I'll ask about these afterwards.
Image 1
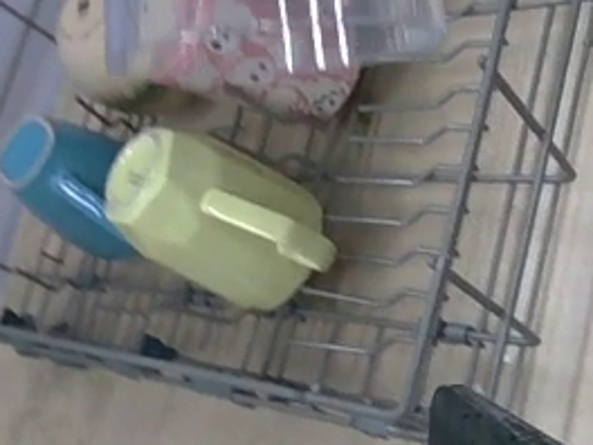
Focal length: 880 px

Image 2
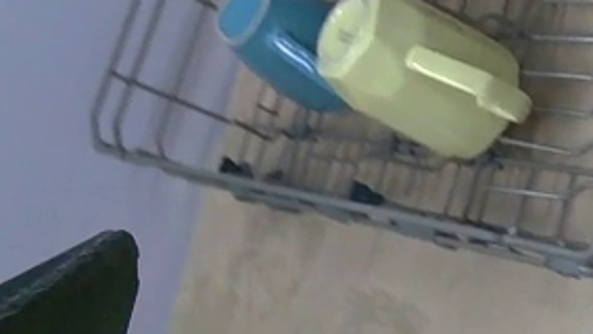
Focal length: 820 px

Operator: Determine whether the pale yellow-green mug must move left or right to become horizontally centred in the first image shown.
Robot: right
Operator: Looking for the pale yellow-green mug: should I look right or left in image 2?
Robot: right
